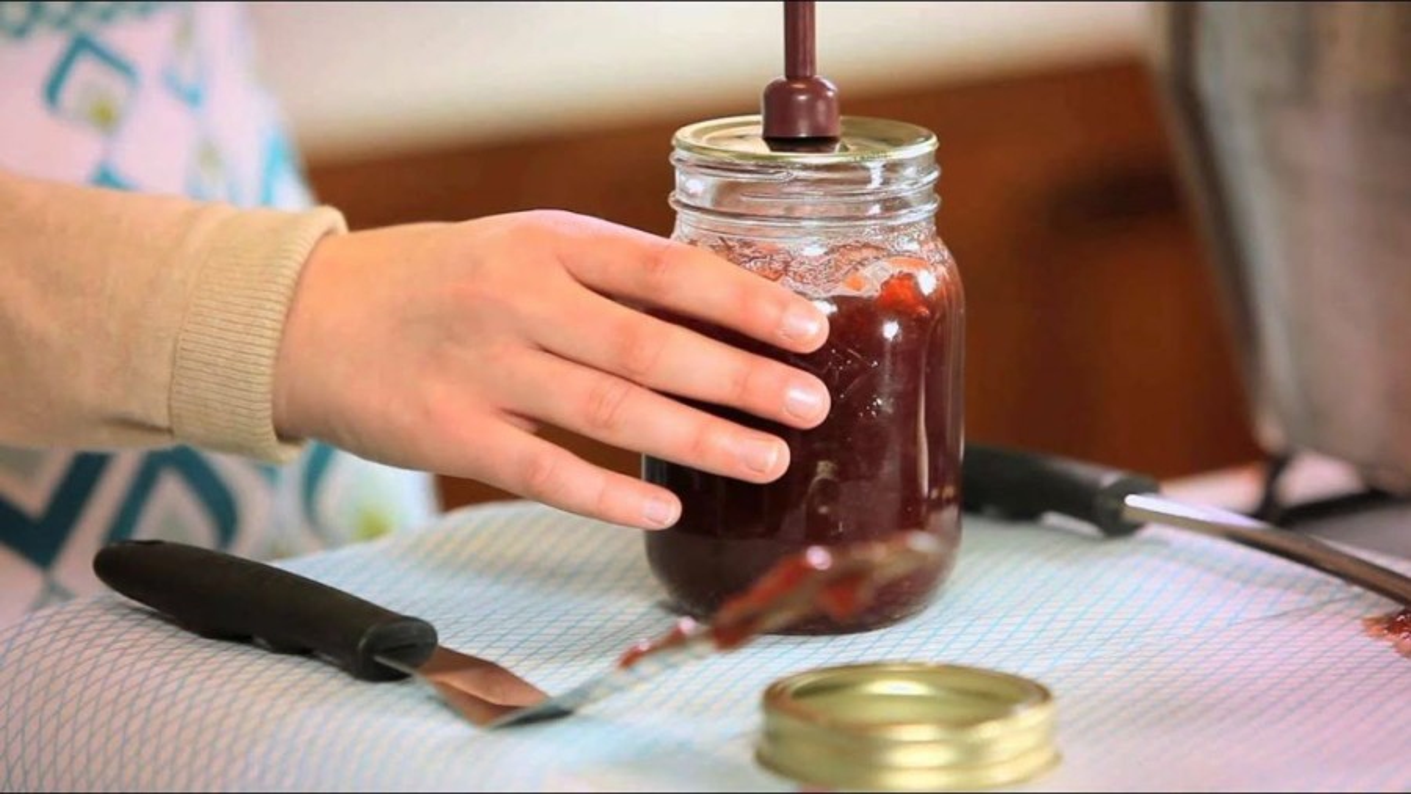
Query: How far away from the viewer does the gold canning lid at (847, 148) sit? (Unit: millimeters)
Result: About 724 millimetres
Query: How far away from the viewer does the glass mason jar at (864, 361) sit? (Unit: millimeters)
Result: About 717 millimetres
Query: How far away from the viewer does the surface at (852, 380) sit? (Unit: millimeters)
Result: About 717 millimetres
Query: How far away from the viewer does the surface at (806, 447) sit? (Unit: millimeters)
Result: About 721 millimetres
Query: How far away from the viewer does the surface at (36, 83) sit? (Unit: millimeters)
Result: About 960 millimetres
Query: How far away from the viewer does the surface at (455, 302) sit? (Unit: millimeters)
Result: About 738 millimetres
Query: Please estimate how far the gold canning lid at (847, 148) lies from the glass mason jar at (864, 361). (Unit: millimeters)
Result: About 54 millimetres
